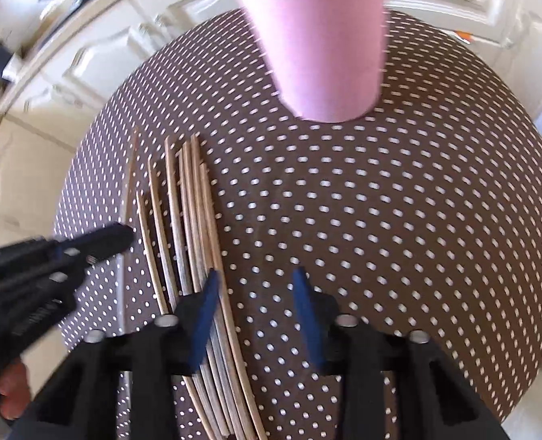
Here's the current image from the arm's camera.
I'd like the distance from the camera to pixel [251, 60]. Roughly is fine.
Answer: About 20 centimetres
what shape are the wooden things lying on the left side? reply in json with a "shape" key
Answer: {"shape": "long and thin"}
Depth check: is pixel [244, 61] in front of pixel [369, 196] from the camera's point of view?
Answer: Nope
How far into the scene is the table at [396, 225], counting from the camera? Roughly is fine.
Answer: About 15 centimetres
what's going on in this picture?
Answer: a black gripper is over a dark polka dot surface with several thin wooden sticks and a pink container on it.
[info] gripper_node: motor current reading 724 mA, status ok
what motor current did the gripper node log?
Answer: it logged a motor current of 724 mA.
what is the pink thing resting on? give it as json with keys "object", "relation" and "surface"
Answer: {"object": "pink container", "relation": "on", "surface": "dark polka dot tablecloth"}
